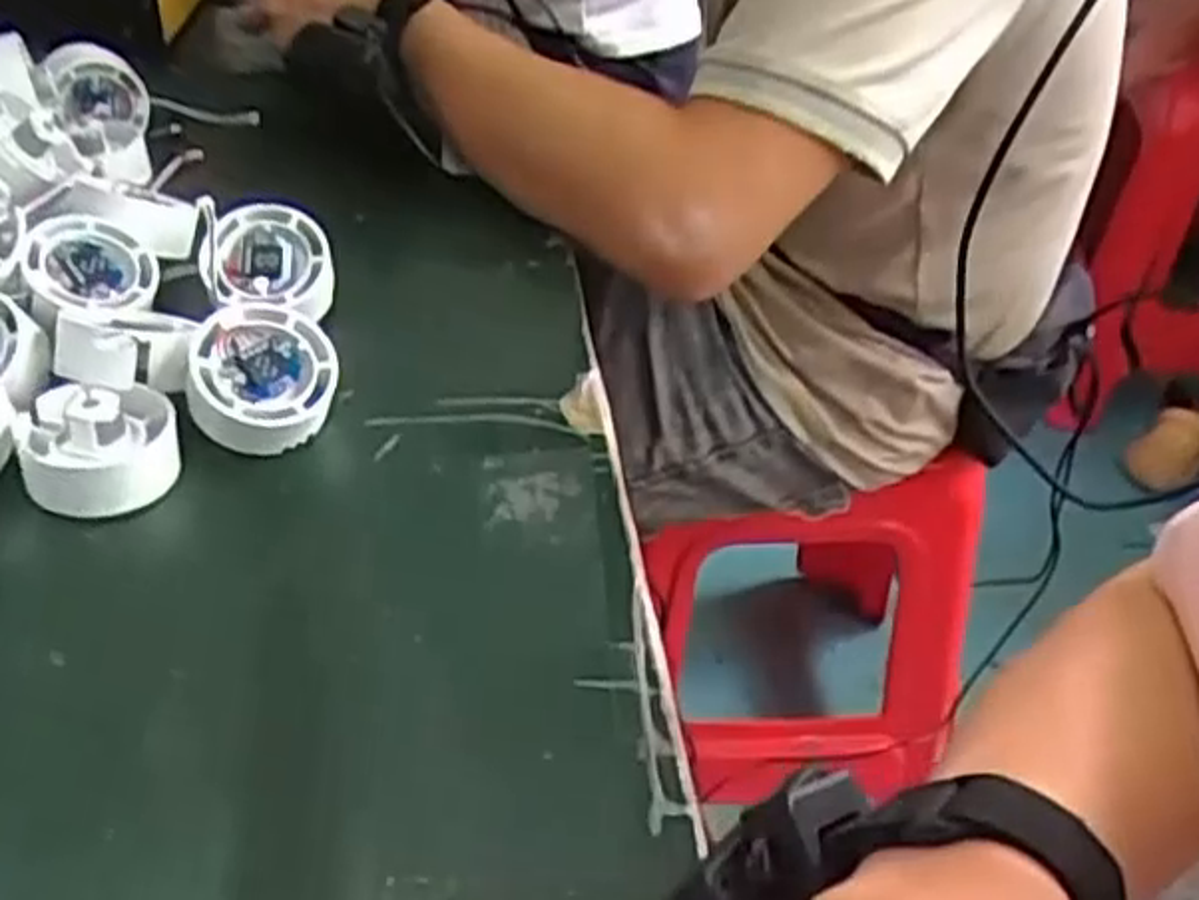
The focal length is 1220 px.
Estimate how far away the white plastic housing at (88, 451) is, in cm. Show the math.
Endpoints: (15, 451), (180, 451)
Physical size: about 6.0 cm
Size in pixels = 180 - 15 = 165 px
Depth = focal length * physical size / size in pixels = 1220 * 6.0 / 165 = 44.4 cm
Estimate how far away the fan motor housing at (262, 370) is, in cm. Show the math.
Endpoints: (185, 380), (339, 379)
Physical size: about 6.0 cm
Size in pixels = sqrt((339 - 185)^2 + (380 - 379)^2) = 154 px
Depth = focal length * physical size / size in pixels = 1220 * 6.0 / 154 = 47.5 cm
